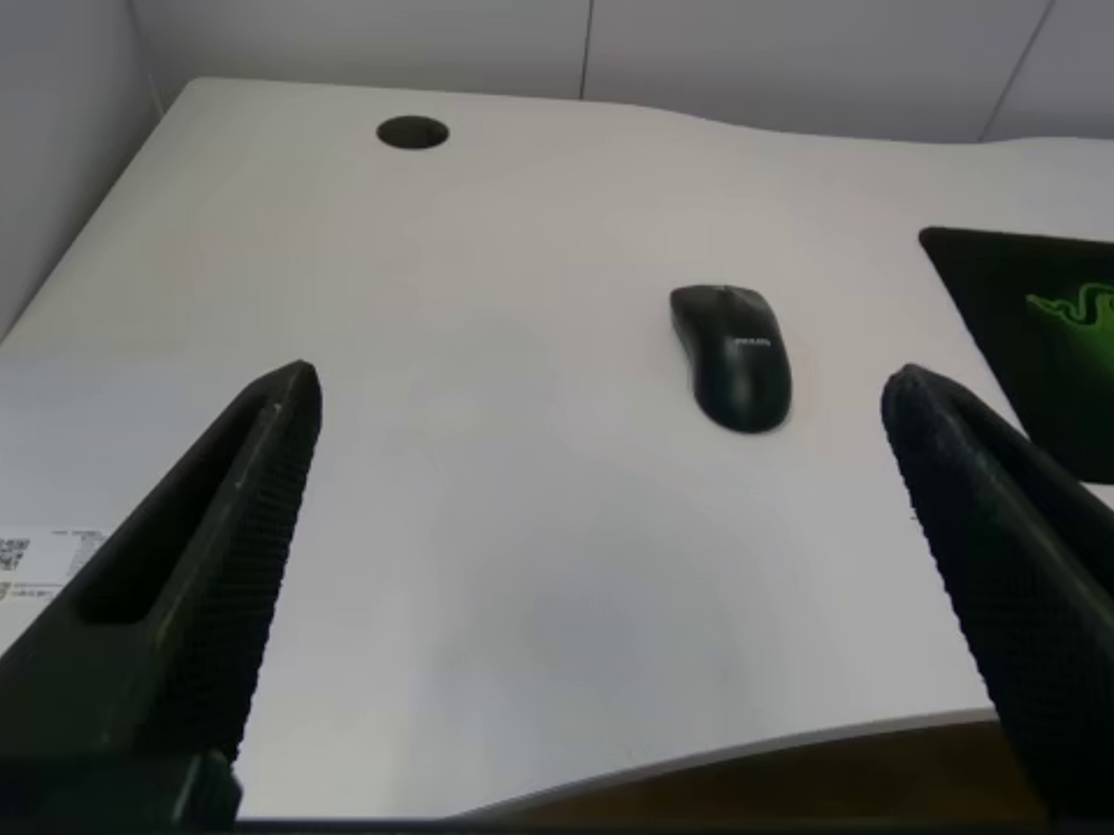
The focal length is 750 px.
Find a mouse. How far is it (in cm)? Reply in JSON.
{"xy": [734, 351], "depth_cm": 41.1}
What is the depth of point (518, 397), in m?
0.416
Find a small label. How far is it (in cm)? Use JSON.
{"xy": [22, 560], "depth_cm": 32.2}
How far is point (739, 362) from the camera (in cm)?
40.8
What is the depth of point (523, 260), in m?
0.506
